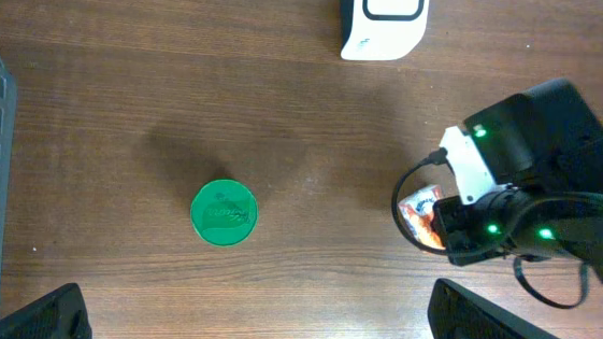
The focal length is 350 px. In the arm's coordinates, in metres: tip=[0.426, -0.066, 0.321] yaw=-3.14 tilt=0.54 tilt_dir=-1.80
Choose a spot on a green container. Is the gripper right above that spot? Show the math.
Green container: pixel (224, 212)
Going straight down, the gripper lands at: (223, 228)
Gap right in the image: about 0.000 m
Gap up in the image: about 0.015 m
Image right, in the arm's axes = (cos(yaw), sin(yaw)) = (cos(-3.14), sin(-3.14)) = (-1.000, -0.002)
Image up, in the arm's axes = (-sin(yaw), cos(yaw)) = (0.002, -1.000)
Move = gap right * image right + gap up * image up = 0.000 * (-1.000, -0.002) + 0.015 * (0.002, -1.000) = (0.000, -0.015) m
New position = tip + move = (0.426, -0.066) + (0.000, -0.015) = (0.426, -0.081) m
Length of the move = sqrt(0.000^2 + (-0.015)^2) = 0.015 m
Lined up (within 0.02 m)? 0.015 < 0.02, so yes
